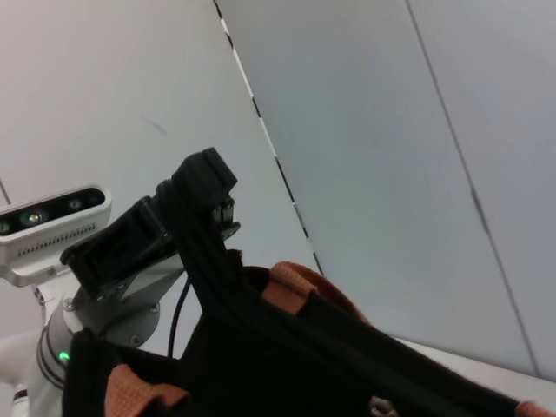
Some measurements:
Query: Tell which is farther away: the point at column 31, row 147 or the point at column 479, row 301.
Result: The point at column 31, row 147
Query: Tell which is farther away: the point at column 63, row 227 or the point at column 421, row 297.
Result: The point at column 421, row 297
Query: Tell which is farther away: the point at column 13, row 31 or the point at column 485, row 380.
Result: The point at column 13, row 31
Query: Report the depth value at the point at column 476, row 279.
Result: 66.2 cm
